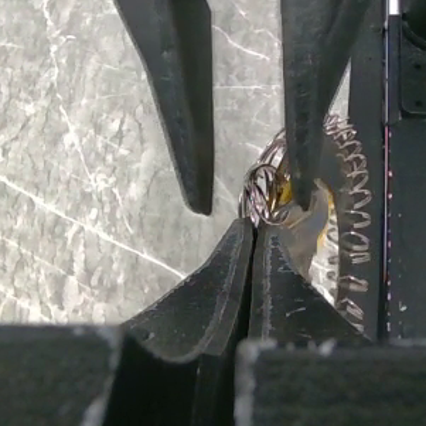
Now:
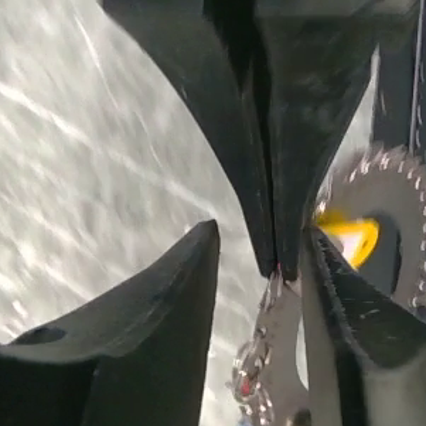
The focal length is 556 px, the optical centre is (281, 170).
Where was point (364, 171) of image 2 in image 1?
moved
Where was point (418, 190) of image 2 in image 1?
moved
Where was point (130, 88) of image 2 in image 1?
[107, 165]
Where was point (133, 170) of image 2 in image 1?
[107, 242]
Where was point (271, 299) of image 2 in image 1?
moved
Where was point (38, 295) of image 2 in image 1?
hidden
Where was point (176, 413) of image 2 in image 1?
on the gripper
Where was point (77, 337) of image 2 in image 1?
on the gripper
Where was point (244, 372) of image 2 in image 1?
moved
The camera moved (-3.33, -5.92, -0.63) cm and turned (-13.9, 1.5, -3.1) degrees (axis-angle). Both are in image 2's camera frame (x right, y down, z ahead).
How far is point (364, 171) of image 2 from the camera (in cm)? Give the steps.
Match in image 1: it moved, so can't triangulate
Depth ≈ 23.0 cm
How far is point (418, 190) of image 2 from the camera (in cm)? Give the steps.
Match in image 1: it moved, so can't triangulate
Depth ≈ 27.0 cm
